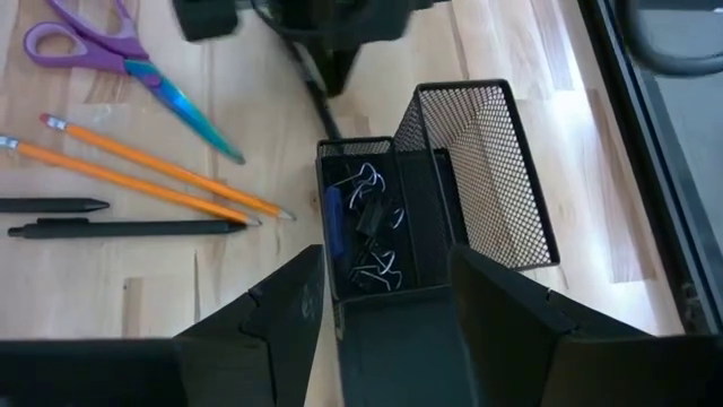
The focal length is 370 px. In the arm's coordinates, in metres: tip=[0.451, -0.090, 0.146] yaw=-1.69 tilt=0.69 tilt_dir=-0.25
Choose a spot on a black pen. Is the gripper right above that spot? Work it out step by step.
Black pen: at (71, 227)
Where the gripper would land: (359, 295)
Error right in the image ~ -0.184 m
Error up in the image ~ 0.042 m
Image right, in the arm's axes = (cos(yaw), sin(yaw)) = (cos(-1.69), sin(-1.69)) = (-0.119, -0.993)
Image up, in the arm's axes = (-sin(yaw), cos(yaw)) = (0.993, -0.119)
Move = error right * image right + error up * image up = -0.184 * (-0.119, -0.993) + 0.042 * (0.993, -0.119) = (0.064, 0.178) m
Goal = tip + move = (0.451, -0.090) + (0.064, 0.178) = (0.515, 0.088) m
Length of the move = sqrt(0.064**2 + 0.178**2) = 0.189 m
Lined up (within 0.02 m)? 0.189 >= 0.02, so no
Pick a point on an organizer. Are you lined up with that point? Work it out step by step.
Organizer: at (453, 162)
Where the gripper would land: (359, 295)
Error right in the image ~ 0.080 m
Error up in the image ~ 0.107 m
Image right, in the arm's axes = (cos(yaw), sin(yaw)) = (cos(-1.69), sin(-1.69)) = (-0.119, -0.993)
Image up, in the arm's axes = (-sin(yaw), cos(yaw)) = (0.993, -0.119)
Move = error right * image right + error up * image up = 0.080 * (-0.119, -0.993) + 0.107 * (0.993, -0.119) = (0.097, -0.092) m
Goal = tip + move = (0.451, -0.090) + (0.097, -0.092) = (0.548, -0.182) m
Length of the move = sqrt(0.097**2 + (-0.092)**2) = 0.134 m
Lined up (within 0.02 m)? 0.134 >= 0.02, so no
